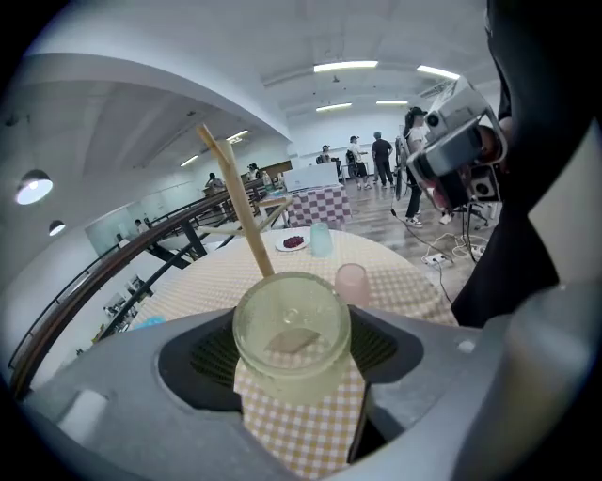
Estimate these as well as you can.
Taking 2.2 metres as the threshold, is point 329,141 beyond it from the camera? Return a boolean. True
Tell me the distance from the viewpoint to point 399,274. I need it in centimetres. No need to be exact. I'd say 32 centimetres.
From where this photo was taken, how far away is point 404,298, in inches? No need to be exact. About 10 inches from the camera.
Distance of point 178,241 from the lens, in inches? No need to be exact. I'd estimate 171 inches.
